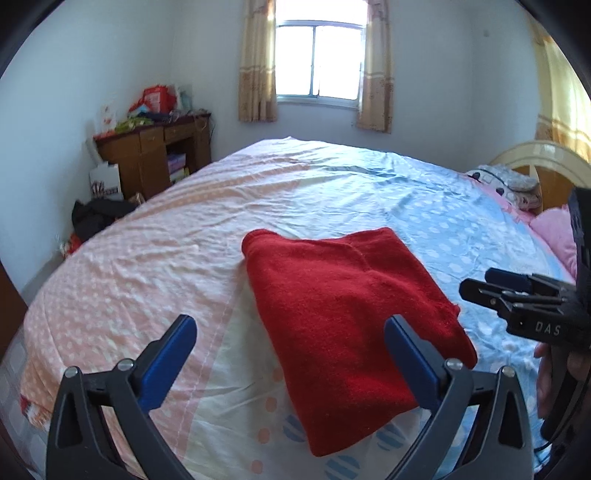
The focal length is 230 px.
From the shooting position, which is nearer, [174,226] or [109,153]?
[174,226]

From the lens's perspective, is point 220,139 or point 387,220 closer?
point 387,220

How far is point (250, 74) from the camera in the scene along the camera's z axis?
1612mm

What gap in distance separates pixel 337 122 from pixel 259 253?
6.912 ft

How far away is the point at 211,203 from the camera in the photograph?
439 millimetres

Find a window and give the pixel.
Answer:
(318,59)

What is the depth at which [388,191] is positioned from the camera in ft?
1.943

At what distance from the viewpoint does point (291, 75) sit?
5.681 ft

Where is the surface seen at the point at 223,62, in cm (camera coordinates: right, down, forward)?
(-66.3, -192.1, 162.0)

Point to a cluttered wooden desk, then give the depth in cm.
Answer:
(155,148), 133.7 cm

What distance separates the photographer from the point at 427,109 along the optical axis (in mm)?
1550

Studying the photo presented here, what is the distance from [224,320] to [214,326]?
0.53 inches

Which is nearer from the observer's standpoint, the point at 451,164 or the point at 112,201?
the point at 112,201

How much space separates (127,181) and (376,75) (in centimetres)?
226.8

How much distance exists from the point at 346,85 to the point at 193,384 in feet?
7.924

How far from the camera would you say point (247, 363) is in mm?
191

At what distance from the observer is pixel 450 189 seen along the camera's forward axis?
2.422ft

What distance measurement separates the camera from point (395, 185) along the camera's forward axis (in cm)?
65.0

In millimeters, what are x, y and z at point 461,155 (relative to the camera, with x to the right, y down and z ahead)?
(1815, -1006, 1673)

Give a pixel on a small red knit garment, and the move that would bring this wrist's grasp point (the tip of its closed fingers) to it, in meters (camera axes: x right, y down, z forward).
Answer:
(347,314), offset (0.048, 0.016, 0.041)
